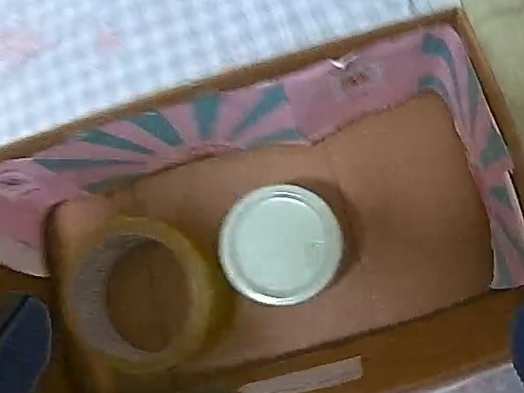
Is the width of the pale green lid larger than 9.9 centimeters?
nope

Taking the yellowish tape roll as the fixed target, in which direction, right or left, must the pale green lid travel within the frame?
left

